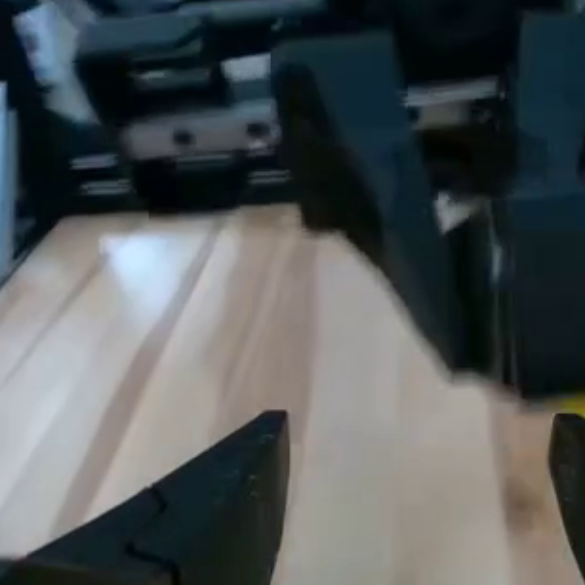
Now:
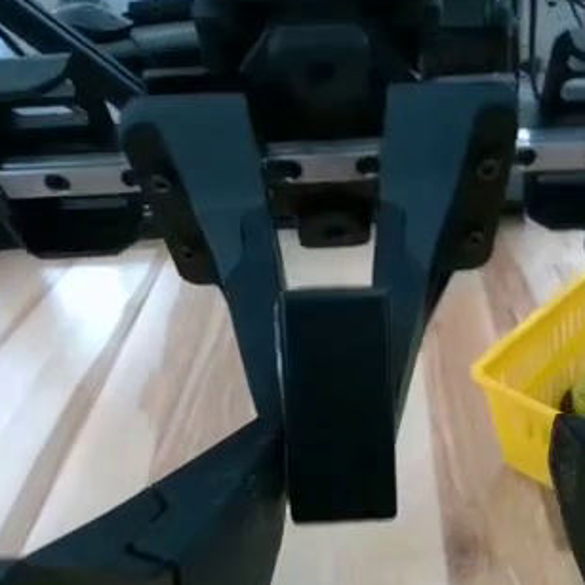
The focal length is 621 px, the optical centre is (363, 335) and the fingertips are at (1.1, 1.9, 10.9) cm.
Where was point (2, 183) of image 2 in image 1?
[131, 140]
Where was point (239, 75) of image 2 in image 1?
[366, 17]
